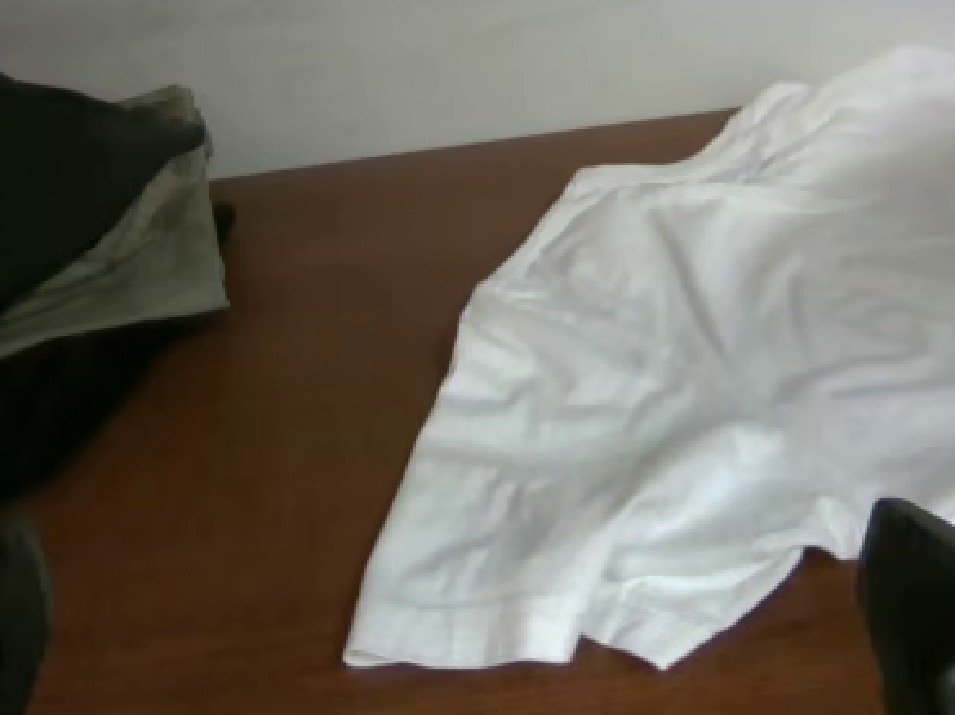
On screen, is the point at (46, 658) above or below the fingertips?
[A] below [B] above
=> A
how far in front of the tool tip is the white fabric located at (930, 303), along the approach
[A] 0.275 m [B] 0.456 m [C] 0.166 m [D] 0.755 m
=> A
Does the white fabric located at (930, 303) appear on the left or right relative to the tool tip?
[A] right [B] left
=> A
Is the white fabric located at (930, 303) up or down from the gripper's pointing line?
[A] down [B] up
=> A
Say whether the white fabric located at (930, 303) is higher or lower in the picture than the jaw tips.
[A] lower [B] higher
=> B
